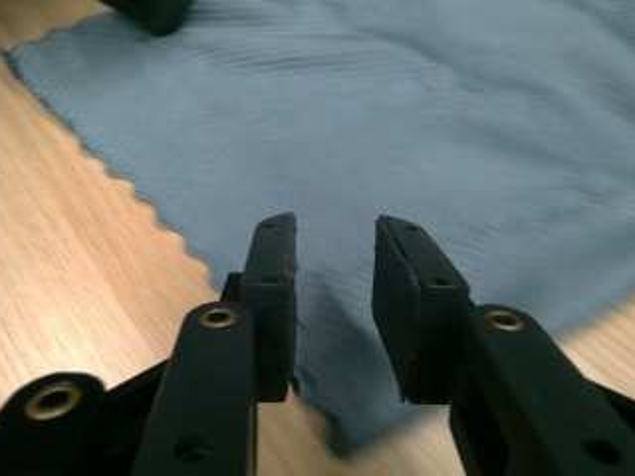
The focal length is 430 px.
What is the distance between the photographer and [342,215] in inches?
5.49

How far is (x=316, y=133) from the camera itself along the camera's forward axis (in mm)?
154

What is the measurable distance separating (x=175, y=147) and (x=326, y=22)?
0.09 metres

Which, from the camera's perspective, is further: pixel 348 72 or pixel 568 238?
pixel 348 72

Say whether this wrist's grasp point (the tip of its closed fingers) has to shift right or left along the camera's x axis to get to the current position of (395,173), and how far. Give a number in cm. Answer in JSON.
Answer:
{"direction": "right", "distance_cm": 2.2}

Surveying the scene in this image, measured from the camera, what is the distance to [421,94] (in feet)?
0.54

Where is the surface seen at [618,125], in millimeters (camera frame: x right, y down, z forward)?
(112, -42, 164)

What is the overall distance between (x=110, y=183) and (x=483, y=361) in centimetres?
12.6

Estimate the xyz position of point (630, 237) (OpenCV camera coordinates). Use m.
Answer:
(0.101, 0.000, 0.142)

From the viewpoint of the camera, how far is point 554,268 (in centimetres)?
13.5

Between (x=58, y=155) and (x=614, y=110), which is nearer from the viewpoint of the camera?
(x=58, y=155)

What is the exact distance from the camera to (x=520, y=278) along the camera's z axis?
13.3cm

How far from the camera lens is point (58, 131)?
5.87 inches

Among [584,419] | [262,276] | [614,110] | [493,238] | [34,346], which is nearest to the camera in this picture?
[584,419]

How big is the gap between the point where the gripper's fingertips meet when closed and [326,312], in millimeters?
19

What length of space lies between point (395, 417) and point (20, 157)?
0.15 meters

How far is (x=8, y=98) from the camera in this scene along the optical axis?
15.5 cm

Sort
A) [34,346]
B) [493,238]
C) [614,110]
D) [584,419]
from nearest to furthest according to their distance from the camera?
[584,419] → [34,346] → [493,238] → [614,110]

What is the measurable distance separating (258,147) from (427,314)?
97mm

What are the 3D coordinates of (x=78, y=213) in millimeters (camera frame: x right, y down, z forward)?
(-77, -8, 135)

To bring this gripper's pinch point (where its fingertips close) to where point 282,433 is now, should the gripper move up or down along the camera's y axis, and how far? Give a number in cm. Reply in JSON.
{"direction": "down", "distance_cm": 4.3}

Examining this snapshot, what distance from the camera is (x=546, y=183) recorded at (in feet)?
0.49

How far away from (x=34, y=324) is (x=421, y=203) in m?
0.12

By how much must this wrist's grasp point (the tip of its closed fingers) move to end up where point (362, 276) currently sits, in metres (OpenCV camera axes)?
(0.009, 0.005, 0.018)

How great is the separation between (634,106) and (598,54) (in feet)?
0.10

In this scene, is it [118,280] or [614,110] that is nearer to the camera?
[118,280]

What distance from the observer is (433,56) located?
176 mm
